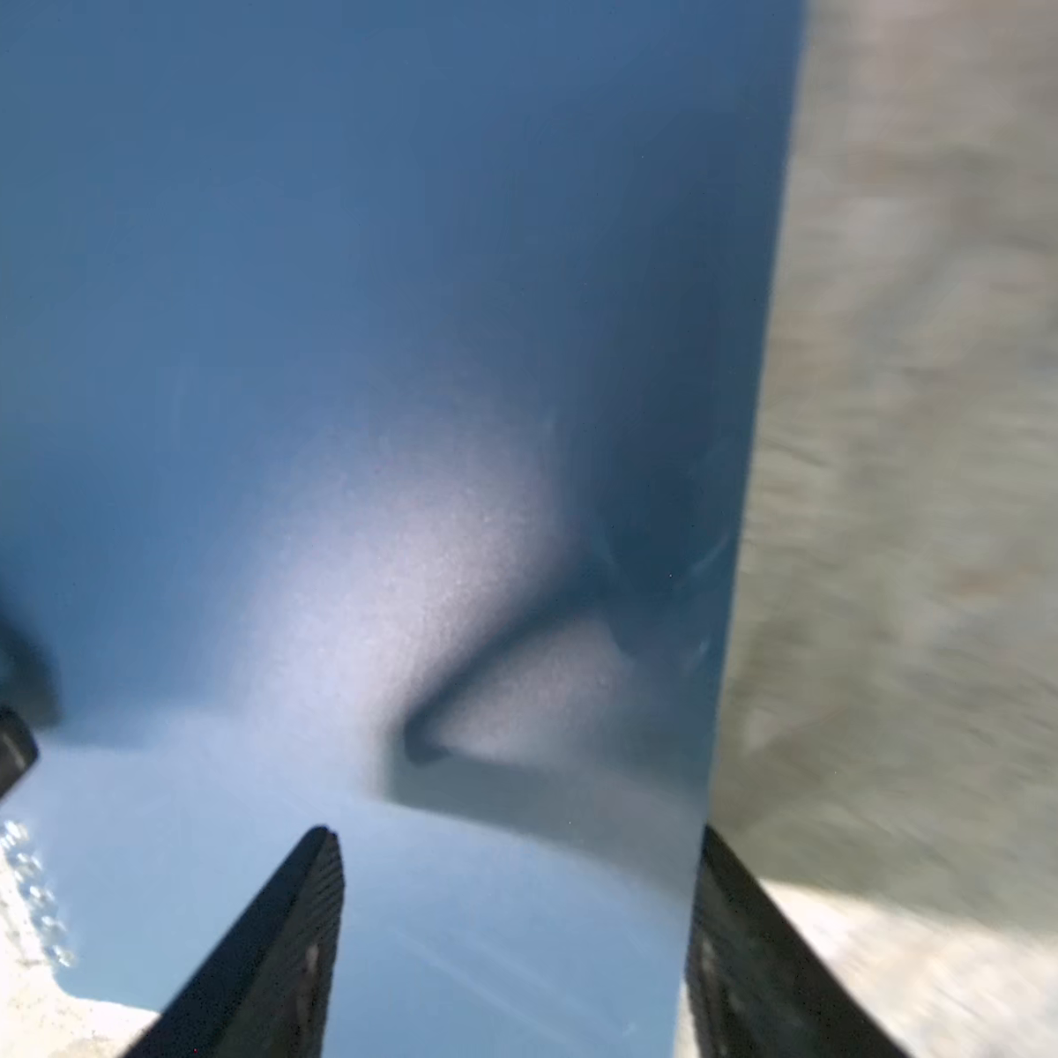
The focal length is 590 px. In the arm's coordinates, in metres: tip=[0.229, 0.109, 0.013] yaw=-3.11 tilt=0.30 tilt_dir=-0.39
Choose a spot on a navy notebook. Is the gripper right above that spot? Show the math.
Navy notebook: at (290, 354)
Where the gripper would land: (513, 801)
Offset right in the image ≈ -0.032 m
Offset up in the image ≈ 0.072 m
Image right, in the arm's axes = (cos(yaw), sin(yaw)) = (cos(-3.11), sin(-3.11)) = (-1.000, -0.032)
Image up, in the arm's axes = (-sin(yaw), cos(yaw)) = (0.032, -1.000)
Move = offset right · image right + offset up · image up = -0.032 · (-1.000, -0.032) + 0.072 · (0.032, -1.000) = (0.034, -0.071) m
Target = tip + move = (0.229, 0.109) + (0.034, -0.071) = (0.263, 0.038) m
Distance to move = √(0.034² + (-0.071)²) = 0.079 m
Lined up (within 0.02 m)? 0.079 ≥ 0.02, so no
